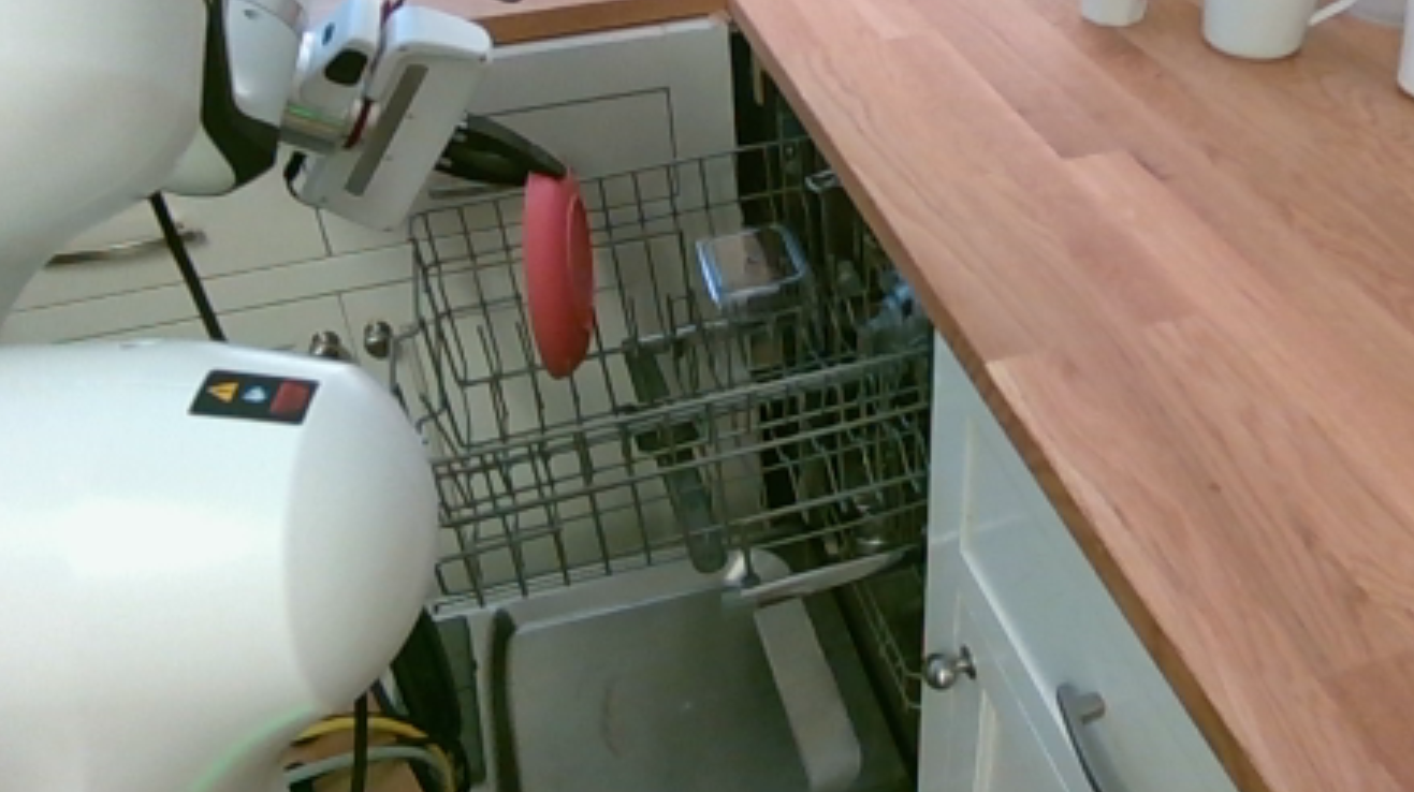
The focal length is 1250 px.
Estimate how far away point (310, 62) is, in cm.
90.3
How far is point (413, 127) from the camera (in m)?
0.965
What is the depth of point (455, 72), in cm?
93.8
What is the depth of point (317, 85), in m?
0.897
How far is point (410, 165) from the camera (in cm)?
99.0
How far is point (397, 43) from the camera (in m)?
0.902
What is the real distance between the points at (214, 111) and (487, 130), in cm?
28.4
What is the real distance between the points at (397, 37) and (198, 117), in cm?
19.0
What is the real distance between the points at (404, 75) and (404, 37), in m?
0.038
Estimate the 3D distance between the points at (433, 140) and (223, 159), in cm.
21.5
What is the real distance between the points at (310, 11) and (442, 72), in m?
0.112
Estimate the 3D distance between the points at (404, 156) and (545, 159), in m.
0.115
